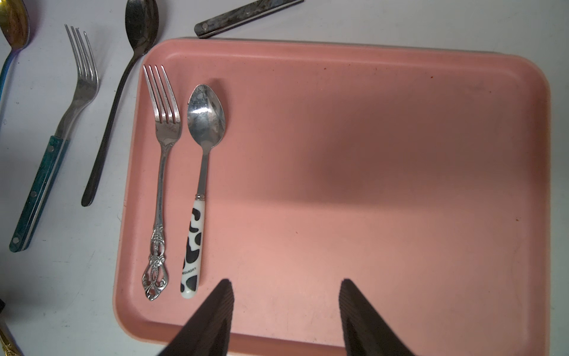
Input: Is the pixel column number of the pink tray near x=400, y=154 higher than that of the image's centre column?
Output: yes
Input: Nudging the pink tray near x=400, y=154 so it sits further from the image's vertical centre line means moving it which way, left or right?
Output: right
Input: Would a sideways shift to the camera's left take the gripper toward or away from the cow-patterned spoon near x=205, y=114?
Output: toward
